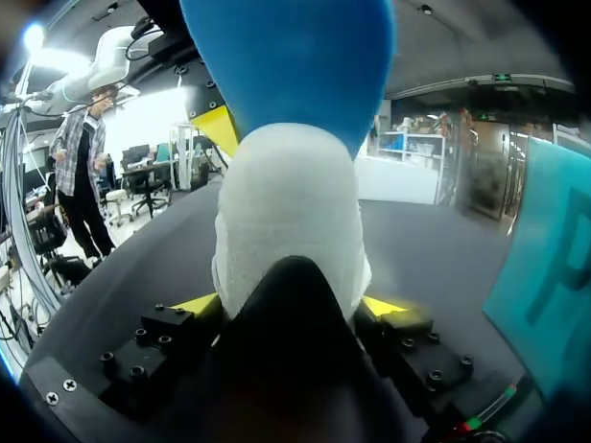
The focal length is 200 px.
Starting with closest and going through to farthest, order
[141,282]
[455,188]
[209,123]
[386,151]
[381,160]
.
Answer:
[209,123] → [141,282] → [381,160] → [455,188] → [386,151]

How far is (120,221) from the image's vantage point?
85.99 inches

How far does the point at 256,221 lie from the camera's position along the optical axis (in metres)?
0.070

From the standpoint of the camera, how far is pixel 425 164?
302.4 cm

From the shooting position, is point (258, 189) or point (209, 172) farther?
point (209, 172)

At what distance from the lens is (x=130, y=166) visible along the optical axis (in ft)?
5.198

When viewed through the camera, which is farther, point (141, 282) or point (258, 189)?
point (141, 282)

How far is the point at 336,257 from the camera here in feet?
0.250

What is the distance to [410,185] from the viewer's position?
1.507ft

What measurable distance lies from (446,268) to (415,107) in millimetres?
5384

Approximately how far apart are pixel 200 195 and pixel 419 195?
0.572 meters

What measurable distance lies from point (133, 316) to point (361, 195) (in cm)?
47.4

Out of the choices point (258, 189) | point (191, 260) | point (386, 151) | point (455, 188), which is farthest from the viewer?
point (386, 151)

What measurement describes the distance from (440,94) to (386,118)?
178.2cm

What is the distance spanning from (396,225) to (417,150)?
3.917 metres

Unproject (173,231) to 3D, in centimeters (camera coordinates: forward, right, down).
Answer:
(25.6, -17.7, 1.4)

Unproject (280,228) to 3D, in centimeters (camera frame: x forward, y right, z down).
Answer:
(7.1, -0.5, 0.3)

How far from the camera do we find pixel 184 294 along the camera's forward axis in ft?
0.465

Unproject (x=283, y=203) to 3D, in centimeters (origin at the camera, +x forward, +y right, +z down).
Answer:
(6.9, -0.4, -0.6)

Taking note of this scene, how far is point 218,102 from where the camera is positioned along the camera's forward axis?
0.306 ft

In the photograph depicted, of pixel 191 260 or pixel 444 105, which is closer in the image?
pixel 191 260

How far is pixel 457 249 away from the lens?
8.93 inches

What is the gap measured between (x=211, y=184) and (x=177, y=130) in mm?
1641
